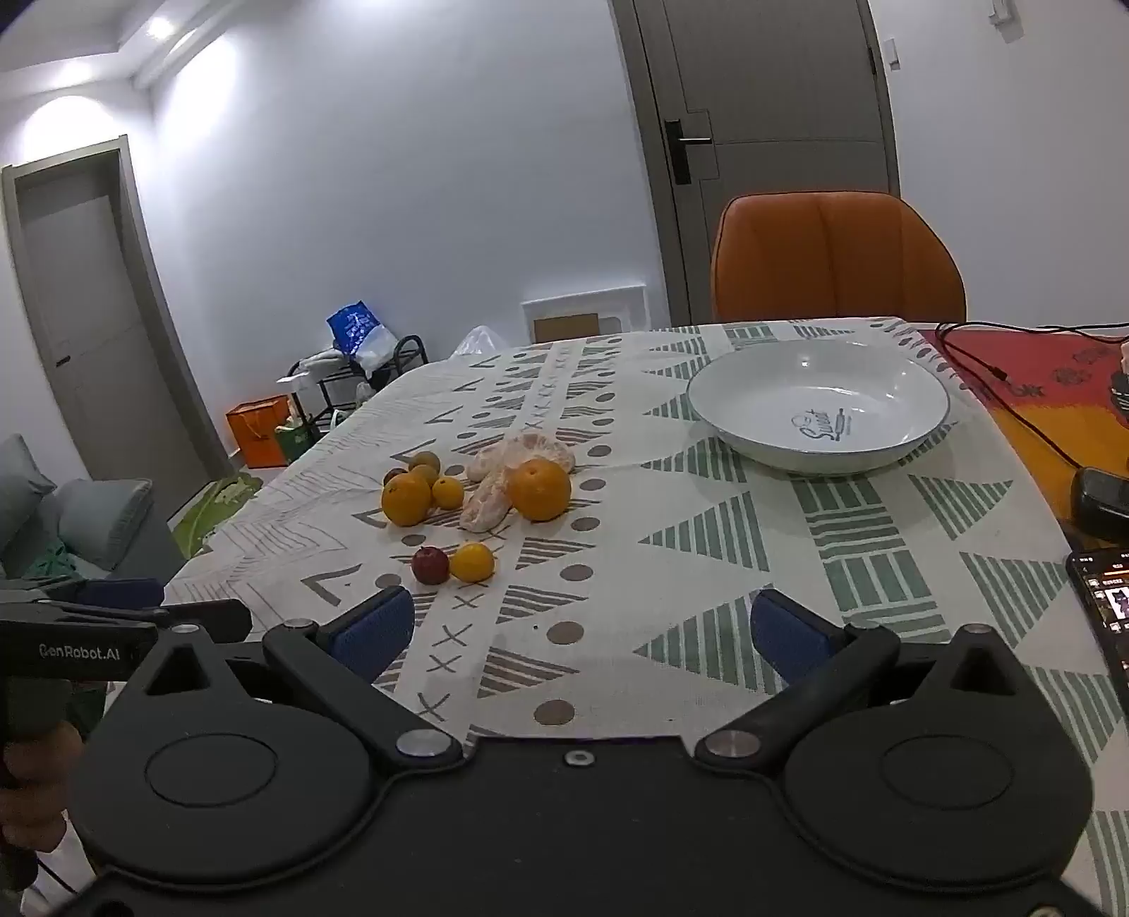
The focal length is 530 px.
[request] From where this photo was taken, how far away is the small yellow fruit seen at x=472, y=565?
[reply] 306 millimetres
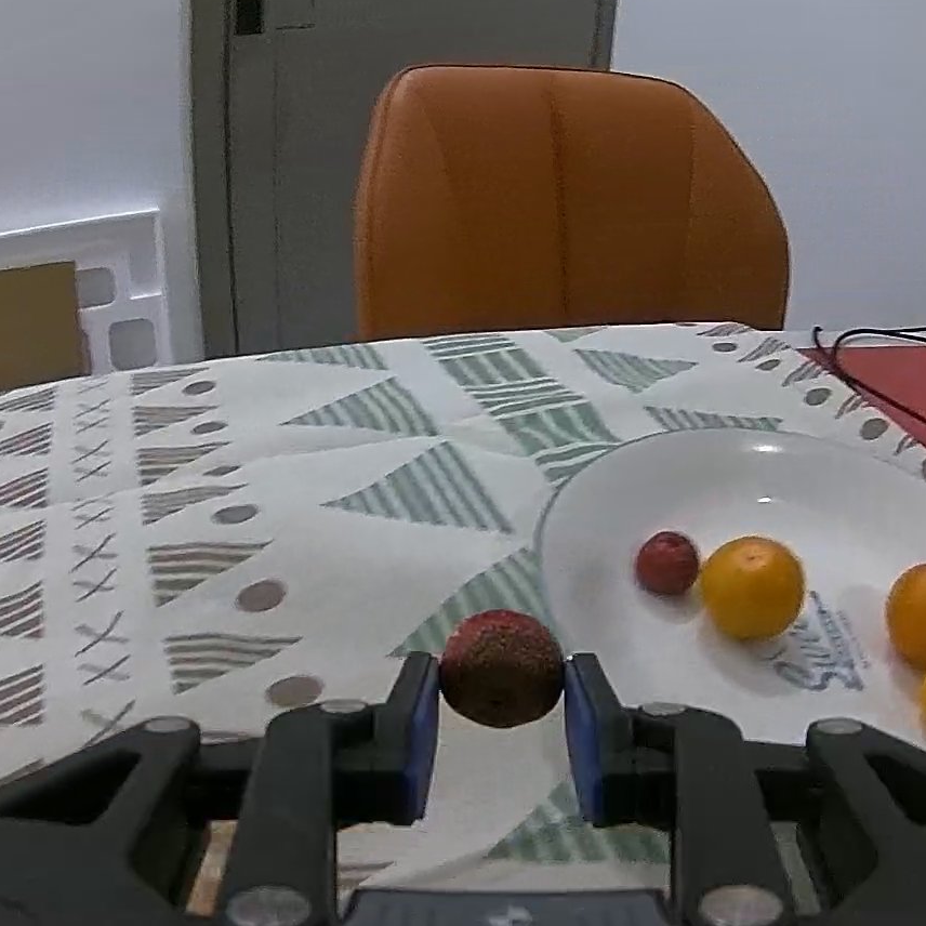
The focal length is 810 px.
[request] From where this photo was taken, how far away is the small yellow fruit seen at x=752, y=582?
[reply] 273 millimetres
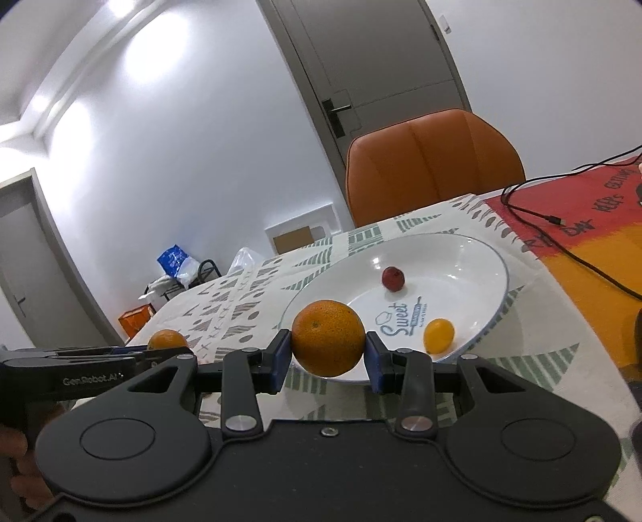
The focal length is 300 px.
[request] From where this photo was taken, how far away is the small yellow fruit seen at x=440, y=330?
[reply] 203 millimetres
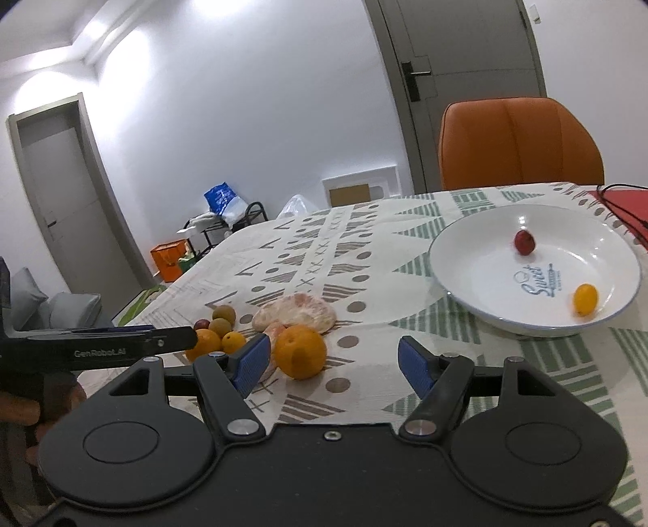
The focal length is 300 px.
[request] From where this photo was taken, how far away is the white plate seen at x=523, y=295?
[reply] 228 millimetres
